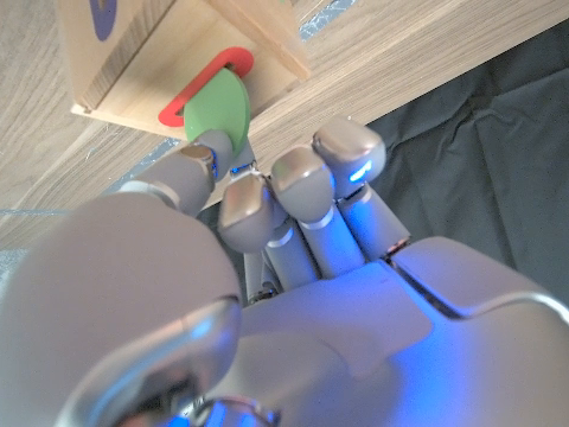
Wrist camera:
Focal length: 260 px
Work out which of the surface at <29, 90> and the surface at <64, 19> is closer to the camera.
The surface at <64, 19>.
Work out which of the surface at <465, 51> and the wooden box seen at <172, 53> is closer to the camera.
The wooden box seen at <172, 53>.
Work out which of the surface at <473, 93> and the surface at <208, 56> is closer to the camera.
The surface at <208, 56>.
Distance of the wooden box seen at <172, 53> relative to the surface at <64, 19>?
64 mm.
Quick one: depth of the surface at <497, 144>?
402 mm.
